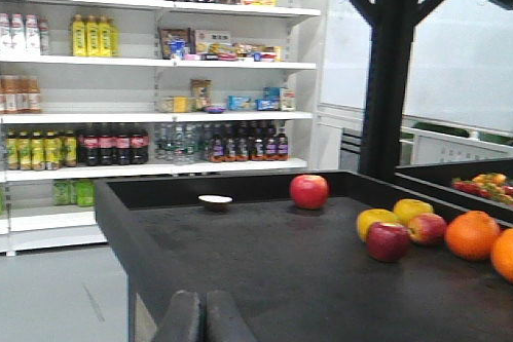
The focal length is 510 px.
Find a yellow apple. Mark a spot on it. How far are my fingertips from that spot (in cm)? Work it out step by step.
Where the fingertips would meet: pixel (202, 328), depth ≈ 12.0 cm
Yellow apple: pixel (370, 216), depth ≈ 103.7 cm
Forward = object depth − fingertip depth = 103.7 − 12.0 = 91.7 cm
Right of the fingertips ≈ 34.2 cm
Down from the fingertips ≈ -0.1 cm
Total distance = √(forward² + right² + down²) = √(91.7² + 34.2² + (-0.1)²) = 97.9 cm
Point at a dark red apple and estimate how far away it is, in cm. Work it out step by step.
Position in the image: (308, 188)
Edge pixels: (290, 192), (328, 192)
Size in the image = 328 − 290 = 38 px
Actual size ≈ 9.2 cm
Depth = focal length × actual size / size in the image = 510 × 9.2 / 38 = 123.5 cm
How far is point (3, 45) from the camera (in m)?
2.520
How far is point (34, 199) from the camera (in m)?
2.991
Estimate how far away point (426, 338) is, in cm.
70.4
